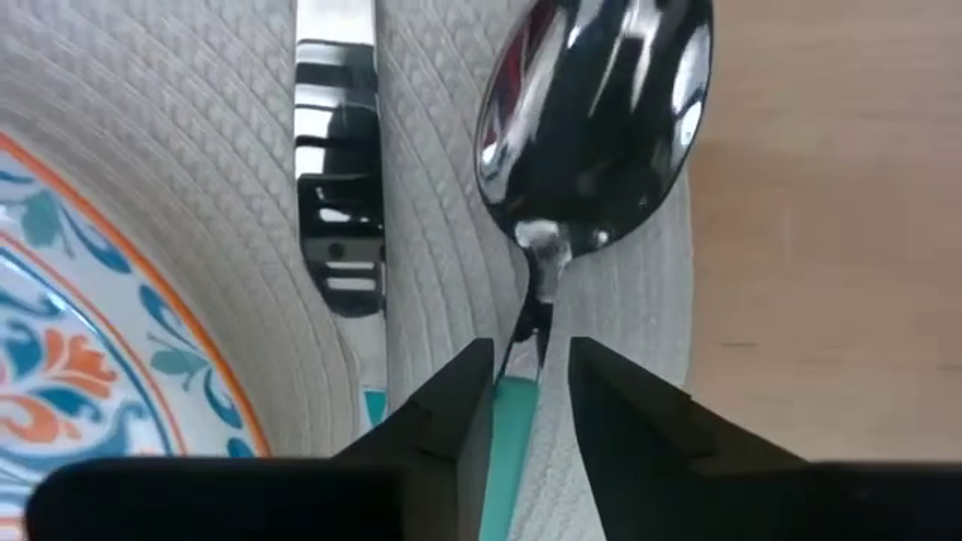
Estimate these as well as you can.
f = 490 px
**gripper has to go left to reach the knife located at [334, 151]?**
Yes

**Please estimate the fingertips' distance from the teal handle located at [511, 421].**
About 1.7 cm

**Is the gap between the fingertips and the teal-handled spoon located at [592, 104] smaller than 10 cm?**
Yes

